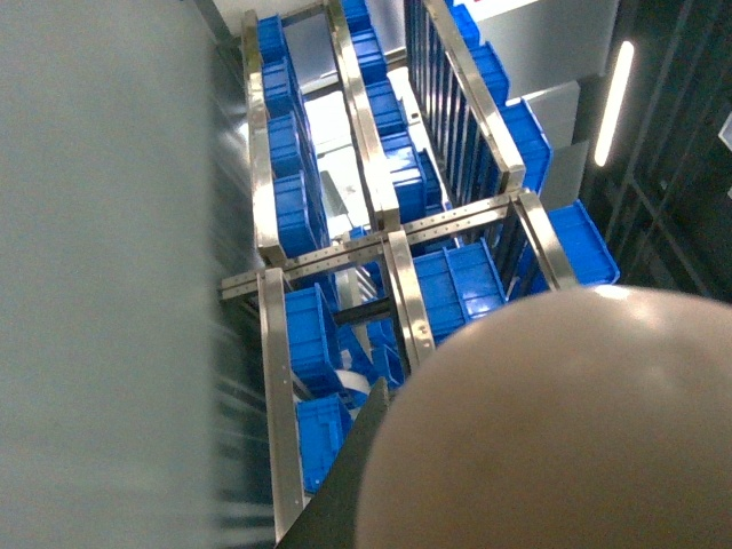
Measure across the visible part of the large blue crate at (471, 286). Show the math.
Real size ≈ 30.6 cm
Edge pixels: (425, 301), (499, 278)
Size in pixels = √((499 − 425)² + (301 − 278)²) = 77 px
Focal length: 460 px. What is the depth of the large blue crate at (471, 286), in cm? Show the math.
Distance from the camera = focal length × real size / size in pixels = 460 × 30.6 / 77 = 182.8 cm
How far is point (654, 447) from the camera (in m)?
0.06
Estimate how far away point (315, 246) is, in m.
2.21
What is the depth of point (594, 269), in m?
1.74
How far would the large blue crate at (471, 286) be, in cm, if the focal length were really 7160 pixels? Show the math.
Distance from the camera = focal length × real size / size in pixels = 7160 × 30.6 / 77 = 2845.4 cm
